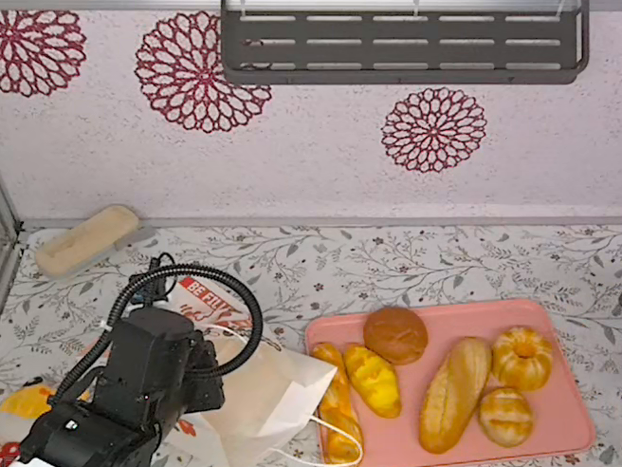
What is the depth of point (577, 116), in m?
1.127
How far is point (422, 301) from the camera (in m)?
1.137
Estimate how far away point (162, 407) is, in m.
0.623
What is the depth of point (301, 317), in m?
1.112
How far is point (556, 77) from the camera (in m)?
0.949
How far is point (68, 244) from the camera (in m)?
1.158
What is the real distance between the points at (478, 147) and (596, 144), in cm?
19.6
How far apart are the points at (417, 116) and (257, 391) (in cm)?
51.2
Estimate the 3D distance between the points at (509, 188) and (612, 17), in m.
0.337
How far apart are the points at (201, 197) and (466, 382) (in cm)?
56.7
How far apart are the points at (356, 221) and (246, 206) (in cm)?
19.7
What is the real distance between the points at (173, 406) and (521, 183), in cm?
82.1
